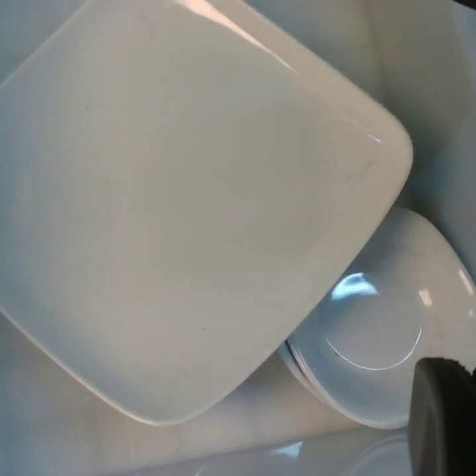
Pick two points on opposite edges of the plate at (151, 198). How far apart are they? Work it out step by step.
Physical span ≈ 27.0 cm
Opposite edges: (26, 336), (293, 40)
Span in the image = sqrt((293 - 26)^2 + (336 - 40)^2) = 399 px
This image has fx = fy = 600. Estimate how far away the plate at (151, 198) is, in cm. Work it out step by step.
Depth = focal length * physical span / span in the image = 600 * 27.0 / 399 = 40.6 cm
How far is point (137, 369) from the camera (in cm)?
36.3
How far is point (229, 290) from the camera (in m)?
0.379
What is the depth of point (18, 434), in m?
0.345
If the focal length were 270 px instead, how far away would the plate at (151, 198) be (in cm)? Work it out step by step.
Depth = focal length * physical span / span in the image = 270 * 27.0 / 399 = 18.3 cm
